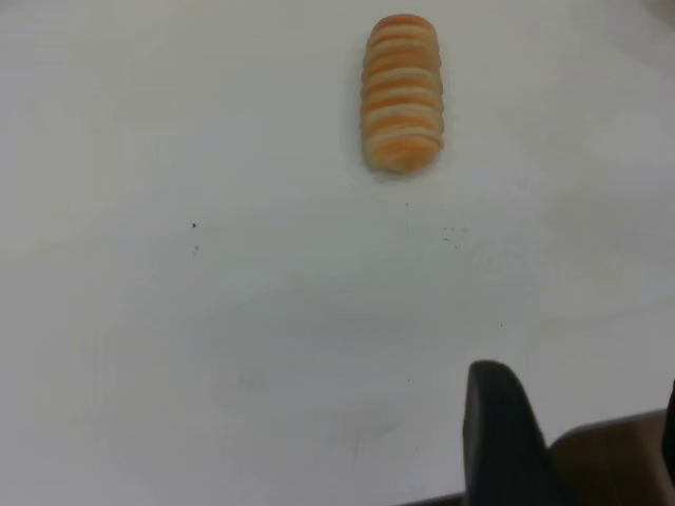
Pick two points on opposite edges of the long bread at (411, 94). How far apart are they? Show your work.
Actual span ≈ 6.4 cm
Endpoints: (361, 94), (442, 94)
Apparent span = 442 - 361 = 81 px
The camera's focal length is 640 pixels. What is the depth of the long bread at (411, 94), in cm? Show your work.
Depth = focal length × actual span / apparent span = 640 × 6.4 / 81 = 50.6 cm
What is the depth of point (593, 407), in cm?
42.0
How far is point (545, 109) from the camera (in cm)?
53.1
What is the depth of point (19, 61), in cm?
59.7
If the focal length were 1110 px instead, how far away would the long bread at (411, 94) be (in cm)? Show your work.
Depth = focal length × actual span / apparent span = 1110 × 6.4 / 81 = 87.7 cm
